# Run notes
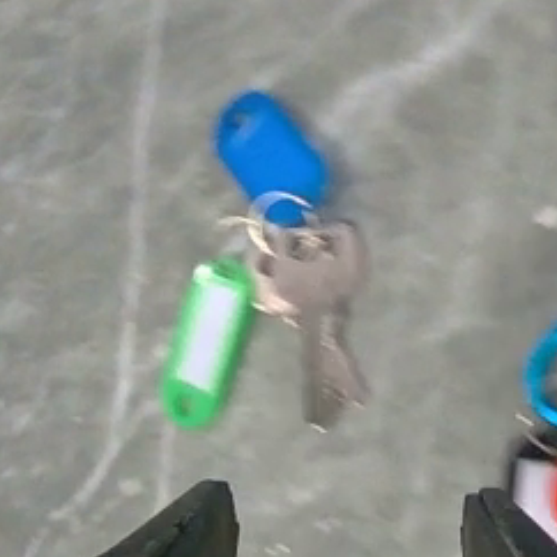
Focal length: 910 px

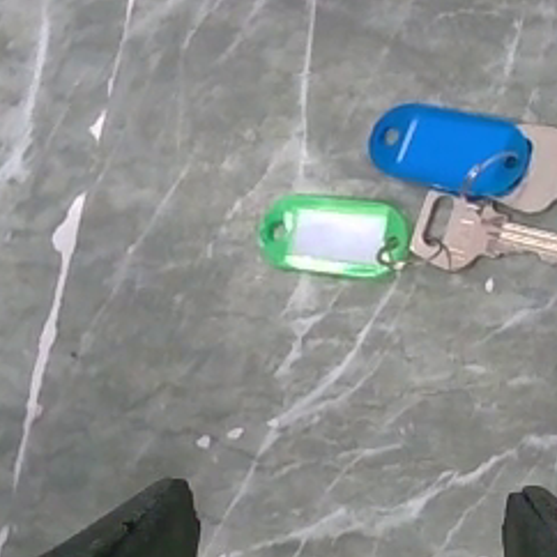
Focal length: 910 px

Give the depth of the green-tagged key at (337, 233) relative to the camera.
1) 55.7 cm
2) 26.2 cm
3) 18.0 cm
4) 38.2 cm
2)
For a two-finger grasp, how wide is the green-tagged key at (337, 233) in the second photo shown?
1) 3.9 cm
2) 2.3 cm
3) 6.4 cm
2)
